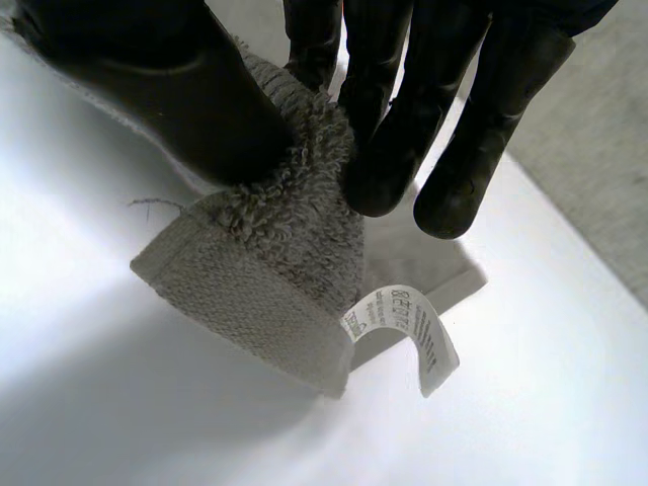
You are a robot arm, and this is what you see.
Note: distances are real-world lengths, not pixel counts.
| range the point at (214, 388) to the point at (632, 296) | 64.5 centimetres. |
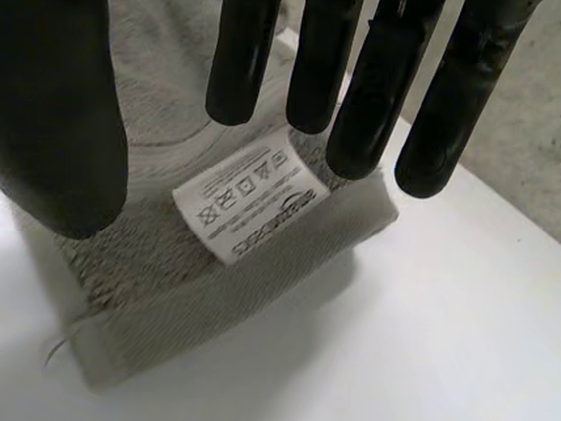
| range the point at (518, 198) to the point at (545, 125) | 8.0 centimetres. |
